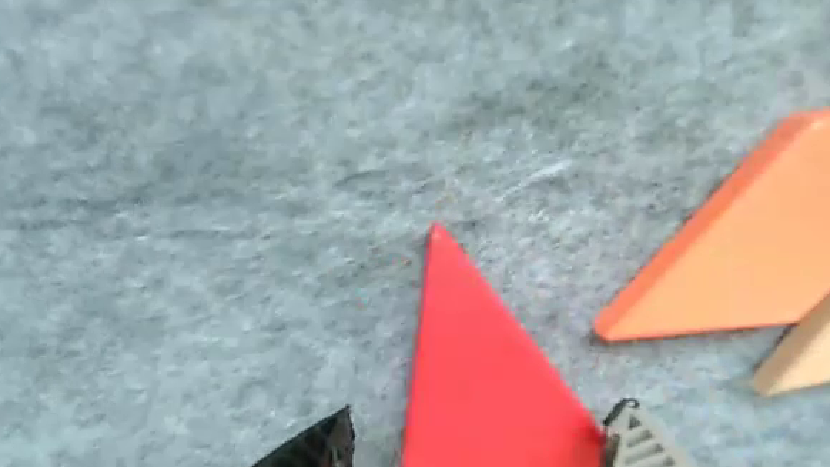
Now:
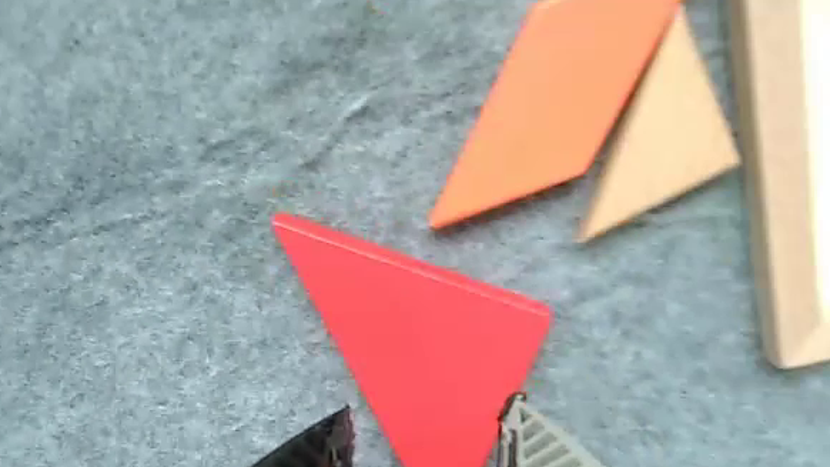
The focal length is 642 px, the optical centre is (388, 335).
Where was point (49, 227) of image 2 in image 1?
[111, 216]
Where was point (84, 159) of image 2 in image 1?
[184, 146]
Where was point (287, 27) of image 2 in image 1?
[493, 55]
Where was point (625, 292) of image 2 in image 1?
[774, 446]
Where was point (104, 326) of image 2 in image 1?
[152, 346]
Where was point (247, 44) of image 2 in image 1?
[436, 62]
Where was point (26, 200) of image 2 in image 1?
[89, 177]
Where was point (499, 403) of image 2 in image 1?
out of view
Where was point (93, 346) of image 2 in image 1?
[131, 365]
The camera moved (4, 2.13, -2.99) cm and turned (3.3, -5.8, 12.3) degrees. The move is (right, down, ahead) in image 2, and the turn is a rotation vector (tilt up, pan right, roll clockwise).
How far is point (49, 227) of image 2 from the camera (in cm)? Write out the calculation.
Same point in image 1: (111, 216)
Lens distortion: small
With the camera's turn undone = (111, 216) rotated by (-3.3, 5.8, -12.3) degrees = (172, 309)
Shift in x = 172 - 49 = 123 px
Pixels from centre = 172 - 388 = -216 px
Depth = (focal length * move right - pixels from centre * move ahead) / shift = (642 * 4 - (-216) * (-2.99)) / 123 = (2568 - 645.84) / 123 = 1922.16 / 123 = 15.6 cm
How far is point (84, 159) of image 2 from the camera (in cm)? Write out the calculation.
Same point in image 1: (184, 146)
Lens distortion: small
With the camera's turn undone = (184, 146) rotated by (-3.3, 5.8, -12.3) degrees = (225, 229)
Shift in x = 225 - 84 = 141 px
Pixels from centre = 225 - 388 = -163 px
Depth = (focal length * move right - pixels from centre * move ahead) / shift = (642 * 4 - (-163) * (-2.99)) / 141 = (2568 - 487.37) / 141 = 2080.63 / 141 = 14.8 cm
